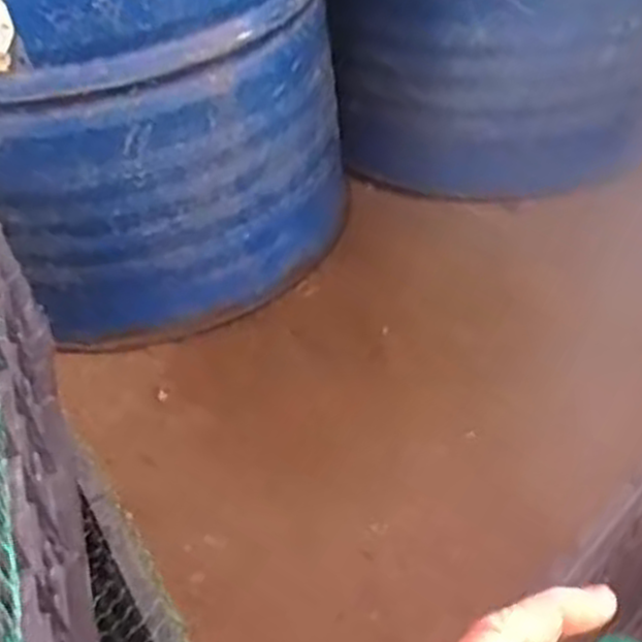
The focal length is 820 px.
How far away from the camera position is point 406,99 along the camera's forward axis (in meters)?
1.070

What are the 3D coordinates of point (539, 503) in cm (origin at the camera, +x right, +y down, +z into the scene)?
(21.0, 17.6, 77.1)

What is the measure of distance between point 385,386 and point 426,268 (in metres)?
0.192

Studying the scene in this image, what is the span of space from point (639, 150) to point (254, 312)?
21.39 inches

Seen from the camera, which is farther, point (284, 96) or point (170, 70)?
point (284, 96)

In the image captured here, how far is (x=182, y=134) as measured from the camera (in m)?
0.859

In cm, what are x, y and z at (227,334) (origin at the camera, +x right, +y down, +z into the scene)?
(-11.4, 1.9, 100.4)

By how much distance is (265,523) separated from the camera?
2.568 feet

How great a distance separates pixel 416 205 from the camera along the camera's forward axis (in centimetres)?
112.5

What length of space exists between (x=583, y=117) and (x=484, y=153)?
129mm

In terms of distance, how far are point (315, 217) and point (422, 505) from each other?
17.13 inches

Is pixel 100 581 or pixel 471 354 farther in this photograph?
pixel 471 354

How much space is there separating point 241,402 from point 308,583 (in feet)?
0.832

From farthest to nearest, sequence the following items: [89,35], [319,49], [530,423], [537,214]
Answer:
[537,214] → [319,49] → [530,423] → [89,35]

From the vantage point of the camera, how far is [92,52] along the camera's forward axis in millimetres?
776

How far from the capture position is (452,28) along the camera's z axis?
0.997 m

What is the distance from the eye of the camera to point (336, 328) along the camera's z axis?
98.6cm

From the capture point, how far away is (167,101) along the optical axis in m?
0.834

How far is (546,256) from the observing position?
1.008 meters

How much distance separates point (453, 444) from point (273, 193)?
36.4cm

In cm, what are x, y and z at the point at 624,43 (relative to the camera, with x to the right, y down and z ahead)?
(36.6, -33.1, 100.3)

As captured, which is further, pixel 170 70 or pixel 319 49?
pixel 319 49

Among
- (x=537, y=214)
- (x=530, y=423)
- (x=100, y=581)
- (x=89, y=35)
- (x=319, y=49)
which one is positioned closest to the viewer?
(x=100, y=581)
